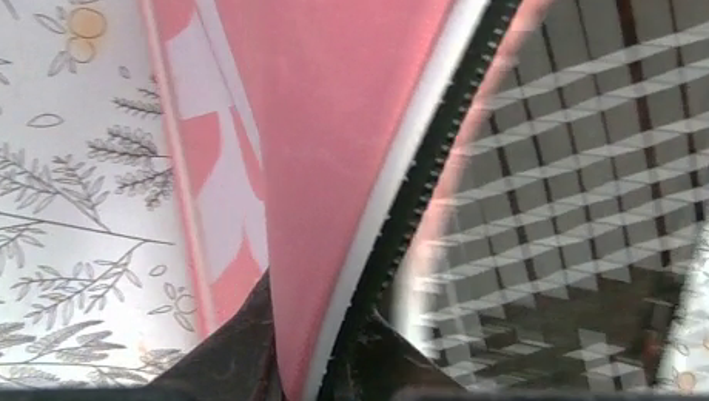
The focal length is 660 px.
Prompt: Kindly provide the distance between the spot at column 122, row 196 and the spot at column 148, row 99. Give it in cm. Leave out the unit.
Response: 3.8

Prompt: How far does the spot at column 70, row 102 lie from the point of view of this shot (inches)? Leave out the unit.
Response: 9.4

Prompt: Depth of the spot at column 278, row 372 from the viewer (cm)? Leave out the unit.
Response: 8.8

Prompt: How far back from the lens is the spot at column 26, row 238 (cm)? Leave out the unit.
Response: 24.1

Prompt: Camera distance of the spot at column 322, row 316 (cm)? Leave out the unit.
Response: 8.4

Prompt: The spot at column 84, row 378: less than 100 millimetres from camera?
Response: no

